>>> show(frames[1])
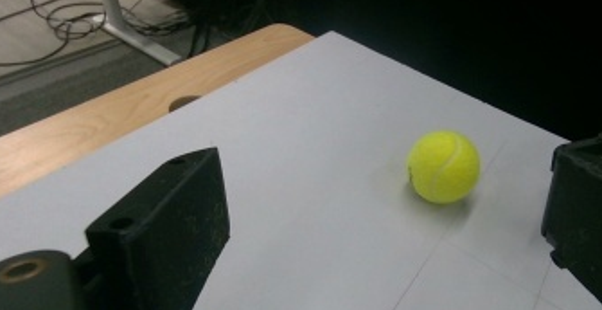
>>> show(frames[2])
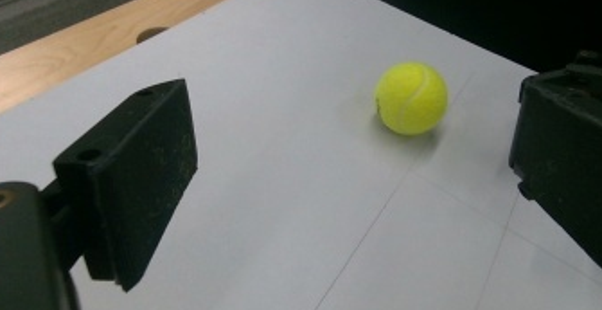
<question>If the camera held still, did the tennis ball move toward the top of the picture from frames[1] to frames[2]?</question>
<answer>Yes.</answer>
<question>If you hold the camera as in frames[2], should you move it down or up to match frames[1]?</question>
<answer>Up.</answer>
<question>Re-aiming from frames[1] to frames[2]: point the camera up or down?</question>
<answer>Down.</answer>
